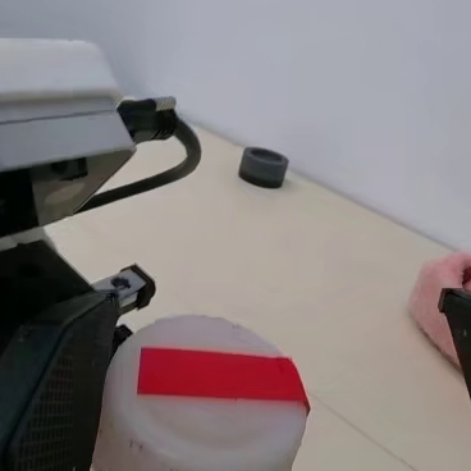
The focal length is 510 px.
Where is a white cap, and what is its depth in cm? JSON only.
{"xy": [195, 469], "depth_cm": 8.6}
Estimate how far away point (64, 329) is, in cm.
7.8
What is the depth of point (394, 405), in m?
0.342
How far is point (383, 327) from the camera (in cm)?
42.4
